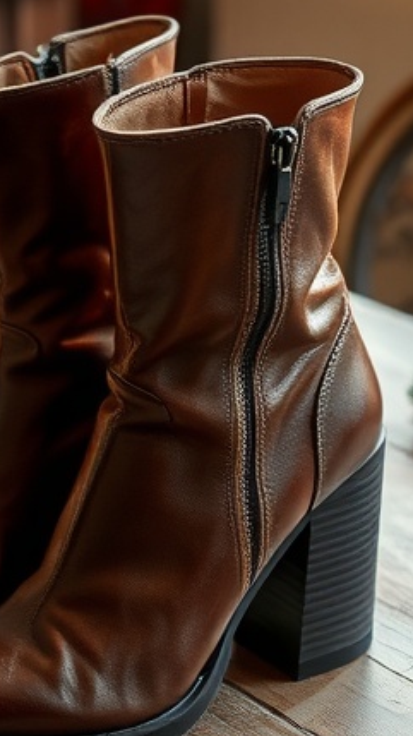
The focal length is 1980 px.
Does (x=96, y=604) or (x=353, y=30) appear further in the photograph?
(x=353, y=30)

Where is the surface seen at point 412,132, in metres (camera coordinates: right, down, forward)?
(0.17, -0.20, 1.65)

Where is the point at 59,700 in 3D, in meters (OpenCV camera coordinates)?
(-0.07, 0.15, 0.92)

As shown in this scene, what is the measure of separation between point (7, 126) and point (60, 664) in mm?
257

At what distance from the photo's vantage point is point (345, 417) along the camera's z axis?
39.0 inches

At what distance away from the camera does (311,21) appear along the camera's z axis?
2.33 metres

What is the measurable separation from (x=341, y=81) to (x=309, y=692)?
30 centimetres

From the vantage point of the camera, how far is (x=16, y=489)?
39.9 inches

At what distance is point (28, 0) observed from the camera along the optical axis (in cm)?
236

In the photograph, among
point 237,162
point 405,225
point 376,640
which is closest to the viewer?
point 237,162

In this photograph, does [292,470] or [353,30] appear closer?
[292,470]

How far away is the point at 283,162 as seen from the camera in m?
0.89

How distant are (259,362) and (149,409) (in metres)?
0.06

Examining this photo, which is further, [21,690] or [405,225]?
[405,225]

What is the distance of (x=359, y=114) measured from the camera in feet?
7.64

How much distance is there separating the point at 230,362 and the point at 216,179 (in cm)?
9

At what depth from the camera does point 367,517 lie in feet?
3.38

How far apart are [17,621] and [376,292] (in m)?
1.38

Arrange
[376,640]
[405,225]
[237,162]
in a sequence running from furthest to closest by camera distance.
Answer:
[405,225]
[376,640]
[237,162]

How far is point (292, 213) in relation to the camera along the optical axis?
91cm

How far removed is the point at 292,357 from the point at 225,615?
4.9 inches

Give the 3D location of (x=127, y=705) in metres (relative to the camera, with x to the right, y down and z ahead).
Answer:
(-0.04, 0.16, 0.93)

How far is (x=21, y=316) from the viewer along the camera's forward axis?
3.29ft
